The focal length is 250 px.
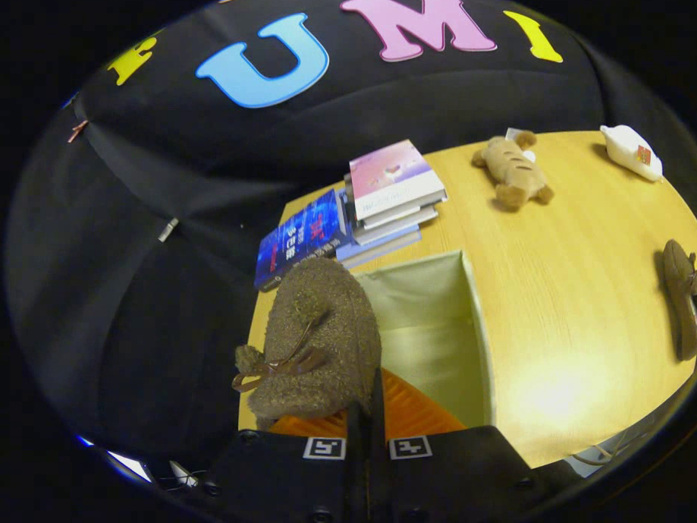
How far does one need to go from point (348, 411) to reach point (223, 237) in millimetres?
942

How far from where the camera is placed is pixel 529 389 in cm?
21.3

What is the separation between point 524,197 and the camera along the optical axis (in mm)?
345

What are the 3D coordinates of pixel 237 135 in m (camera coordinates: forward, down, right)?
(0.589, -0.424, -0.333)

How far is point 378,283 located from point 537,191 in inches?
14.45

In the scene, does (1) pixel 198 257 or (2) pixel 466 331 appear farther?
(1) pixel 198 257

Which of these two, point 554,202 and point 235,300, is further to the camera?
point 235,300

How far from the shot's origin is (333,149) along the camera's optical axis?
65.8 centimetres

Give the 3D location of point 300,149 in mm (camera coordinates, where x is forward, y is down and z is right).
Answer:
(654, -374, -145)

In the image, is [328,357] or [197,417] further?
[197,417]

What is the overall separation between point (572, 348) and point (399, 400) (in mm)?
301

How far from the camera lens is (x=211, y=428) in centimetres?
54.7

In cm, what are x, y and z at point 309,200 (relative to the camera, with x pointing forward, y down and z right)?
(78.4, -22.9, -13.0)

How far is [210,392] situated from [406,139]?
1.092m

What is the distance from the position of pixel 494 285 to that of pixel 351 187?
0.378 metres

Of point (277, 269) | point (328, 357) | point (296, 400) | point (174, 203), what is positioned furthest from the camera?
point (174, 203)

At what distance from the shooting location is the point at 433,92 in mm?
480

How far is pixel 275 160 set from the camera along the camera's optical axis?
0.684 m

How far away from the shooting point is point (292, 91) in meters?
0.485

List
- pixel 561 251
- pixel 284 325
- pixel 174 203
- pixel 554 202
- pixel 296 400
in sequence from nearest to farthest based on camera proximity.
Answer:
pixel 296 400, pixel 284 325, pixel 561 251, pixel 554 202, pixel 174 203

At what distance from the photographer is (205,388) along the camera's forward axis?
62.2cm

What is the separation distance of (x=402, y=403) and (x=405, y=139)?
28.26 inches

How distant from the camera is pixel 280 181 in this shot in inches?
29.66
